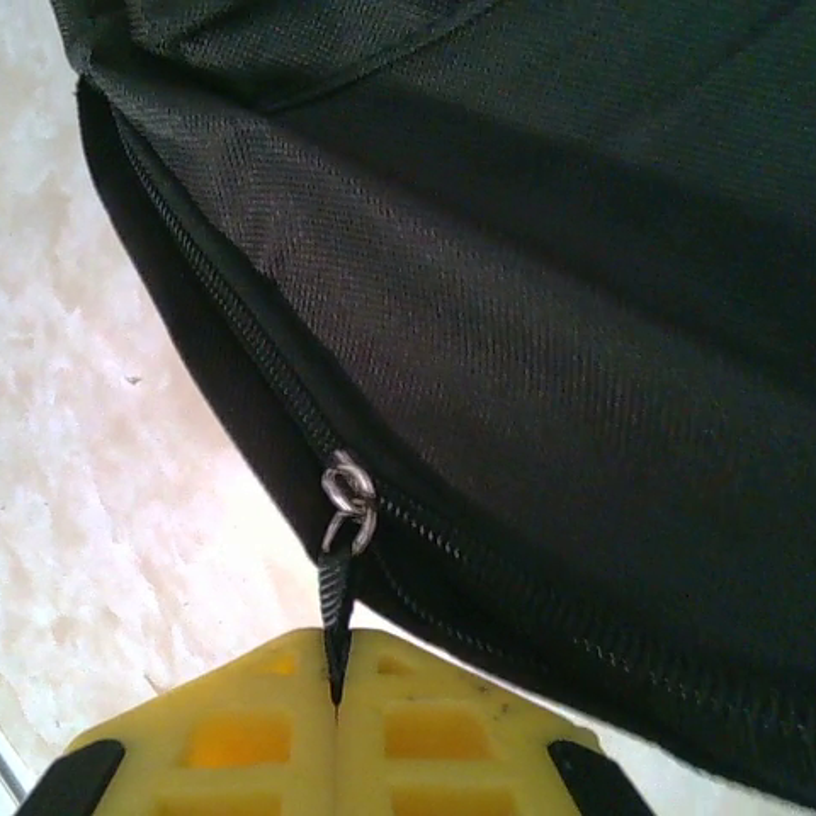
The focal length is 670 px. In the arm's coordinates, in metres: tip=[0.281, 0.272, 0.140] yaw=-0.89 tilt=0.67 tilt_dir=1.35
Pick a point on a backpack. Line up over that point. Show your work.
Backpack: pixel (668, 296)
Going straight down, the gripper lands at: (520, 550)
Offset right in the image ≈ 0.043 m
Offset up in the image ≈ 0.054 m
Image right, in the arm's axes = (cos(yaw), sin(yaw)) = (cos(-0.89), sin(-0.89)) = (0.629, -0.777)
Image up, in the arm's axes = (-sin(yaw), cos(yaw)) = (0.777, 0.629)
Move = offset right * image right + offset up * image up = 0.043 * (0.629, -0.777) + 0.054 * (0.777, 0.629) = (0.069, 0.001) m
Goal = tip + move = (0.281, 0.272) + (0.069, 0.001) = (0.350, 0.273) m
Length of the move = sqrt(0.069^2 + 0.001^2) = 0.069 m
Lined up before the move (within 0.02 m)? 0.069 >= 0.02, so no
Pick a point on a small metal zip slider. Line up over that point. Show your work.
Small metal zip slider: pixel (347, 483)
Going straight down, the gripper lands at: (520, 550)
Offset right in the image ≈ 0.003 m
Offset up in the image ≈ 0.026 m
Image right, in the arm's axes = (cos(yaw), sin(yaw)) = (cos(-0.89), sin(-0.89)) = (0.629, -0.777)
Image up, in the arm's axes = (-sin(yaw), cos(yaw)) = (0.777, 0.629)
Move = offset right * image right + offset up * image up = 0.003 * (0.629, -0.777) + 0.026 * (0.777, 0.629) = (0.022, 0.014) m
Goal = tip + move = (0.281, 0.272) + (0.022, 0.014) = (0.303, 0.286) m
Length of the move = sqrt(0.022^2 + 0.014^2) = 0.026 m
Lined up before the move (within 0.02 m)? 0.026 >= 0.02, so no
